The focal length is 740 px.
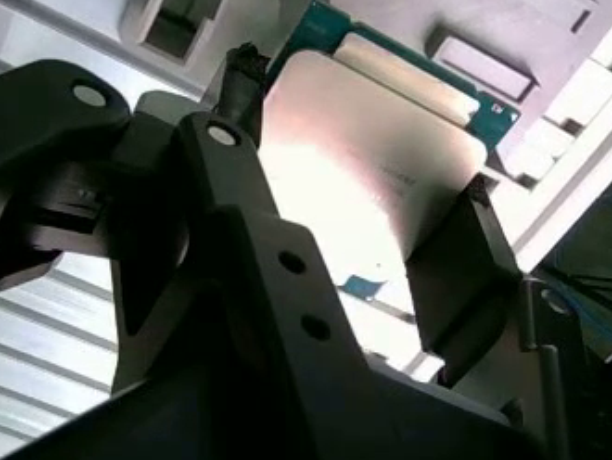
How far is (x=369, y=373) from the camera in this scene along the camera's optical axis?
0.266 ft

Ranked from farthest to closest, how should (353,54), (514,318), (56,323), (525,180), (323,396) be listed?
(56,323), (525,180), (353,54), (514,318), (323,396)

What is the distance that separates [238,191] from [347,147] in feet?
0.185

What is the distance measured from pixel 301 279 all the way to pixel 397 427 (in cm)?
2.0

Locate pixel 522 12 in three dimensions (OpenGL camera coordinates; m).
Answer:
(0.107, 0.108, -0.362)

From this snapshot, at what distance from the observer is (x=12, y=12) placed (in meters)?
0.367

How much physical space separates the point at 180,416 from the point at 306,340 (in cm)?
1.6

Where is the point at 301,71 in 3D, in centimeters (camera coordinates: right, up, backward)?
(-0.1, 3.2, -14.9)

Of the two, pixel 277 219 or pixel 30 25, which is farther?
pixel 30 25

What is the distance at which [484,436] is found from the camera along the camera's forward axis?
0.089 m

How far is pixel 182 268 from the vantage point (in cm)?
10.0

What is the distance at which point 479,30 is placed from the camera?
1.204 feet

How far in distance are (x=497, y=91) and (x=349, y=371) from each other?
1.053 ft

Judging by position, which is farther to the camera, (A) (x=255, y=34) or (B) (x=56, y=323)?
(B) (x=56, y=323)

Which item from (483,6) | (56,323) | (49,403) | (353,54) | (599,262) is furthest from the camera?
(599,262)

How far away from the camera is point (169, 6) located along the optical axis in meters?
0.350

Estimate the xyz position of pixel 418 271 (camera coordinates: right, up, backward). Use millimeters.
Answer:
(25, -9, -163)

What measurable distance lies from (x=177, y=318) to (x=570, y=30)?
326mm

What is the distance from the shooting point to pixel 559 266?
151.3cm

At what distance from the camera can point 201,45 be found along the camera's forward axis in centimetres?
33.1

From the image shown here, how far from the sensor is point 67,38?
37.5cm

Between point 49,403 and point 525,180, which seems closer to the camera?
point 525,180
